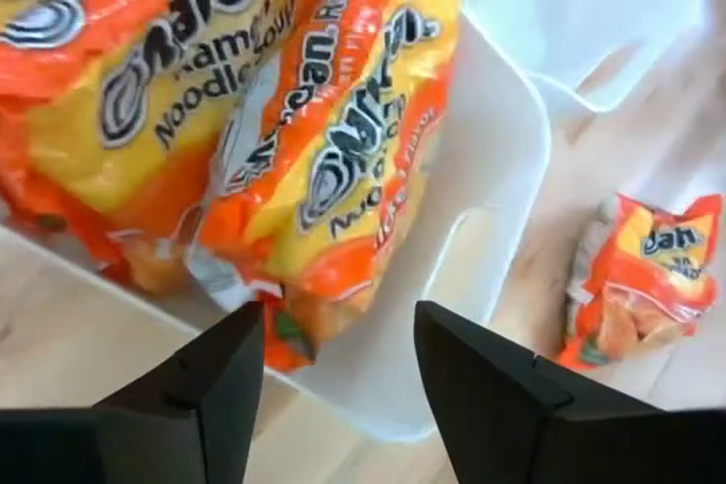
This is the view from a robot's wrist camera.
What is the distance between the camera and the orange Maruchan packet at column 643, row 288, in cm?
26.9 centimetres.
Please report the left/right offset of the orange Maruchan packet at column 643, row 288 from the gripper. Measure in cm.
Right: 20.4 centimetres.
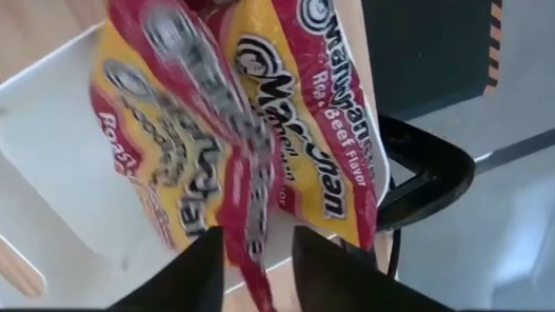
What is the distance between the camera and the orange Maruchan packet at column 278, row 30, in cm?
10.8 centimetres.
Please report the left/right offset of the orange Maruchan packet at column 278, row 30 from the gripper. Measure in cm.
Right: 0.6 centimetres.
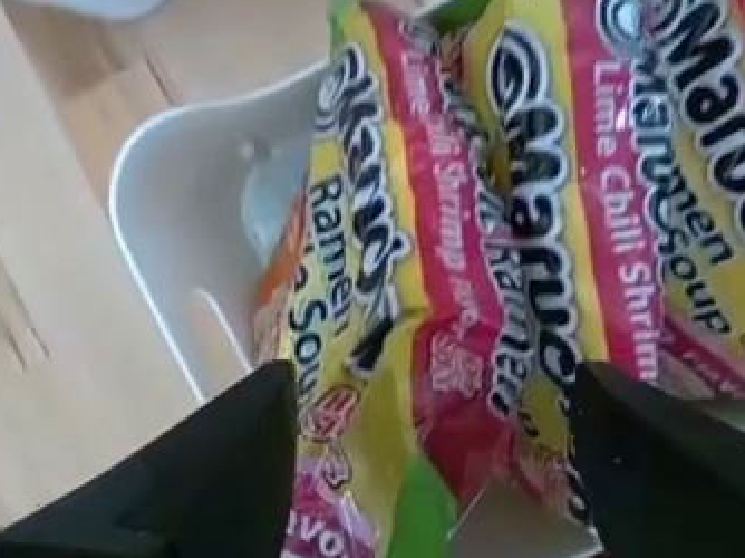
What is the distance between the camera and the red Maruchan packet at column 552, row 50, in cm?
13.2 centimetres.
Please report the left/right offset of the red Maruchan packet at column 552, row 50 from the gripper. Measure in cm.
Right: 2.3 centimetres.
